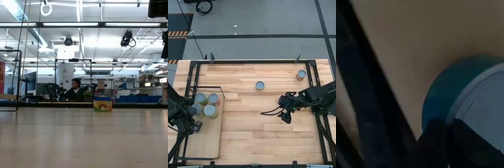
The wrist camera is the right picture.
How far does the spot at pixel [354, 153] lie from the point of view of this shot? No need to be exact. Say it as you would aloud.
Two hundred twenty-seven millimetres.

Looking at this photo, what's the depth of the spot at pixel [381, 161]? No need to be exact. Say it as you would aloud.
One hundred sixty millimetres.

The spot at pixel [353, 105] is how far from the camera? No need to be exact. Say it as you would aloud.
One hundred seventy-two millimetres.

For this image, is the spot at pixel [432, 51] less than 380 millimetres away from the camera?
Yes.

Compute the depth of the spot at pixel [360, 3] in camera coordinates. No need to be exact. Say it as you would aloud.
One hundred forty-six millimetres.

How far away does the spot at pixel [433, 38] sit from the point where this was shot? No need to be exact. Say it as you would aloud.
One hundred fifty-four millimetres.

